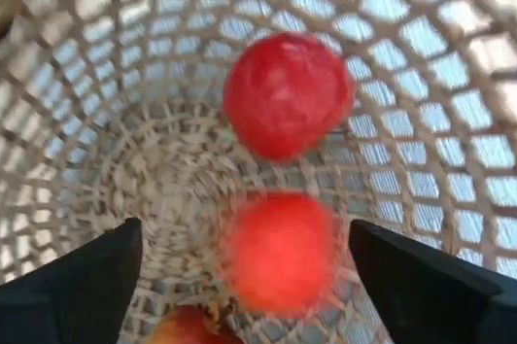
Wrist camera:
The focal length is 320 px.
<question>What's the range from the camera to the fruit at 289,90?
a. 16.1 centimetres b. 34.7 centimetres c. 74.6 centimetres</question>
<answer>a.</answer>
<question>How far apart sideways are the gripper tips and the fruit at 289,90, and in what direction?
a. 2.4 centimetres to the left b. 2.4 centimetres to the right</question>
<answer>b.</answer>
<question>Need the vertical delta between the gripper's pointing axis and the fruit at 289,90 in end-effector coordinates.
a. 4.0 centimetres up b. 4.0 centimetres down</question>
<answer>a.</answer>
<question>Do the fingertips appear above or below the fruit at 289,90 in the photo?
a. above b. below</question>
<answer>b.</answer>
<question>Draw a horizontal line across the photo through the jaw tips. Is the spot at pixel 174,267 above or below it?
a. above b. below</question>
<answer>b.</answer>
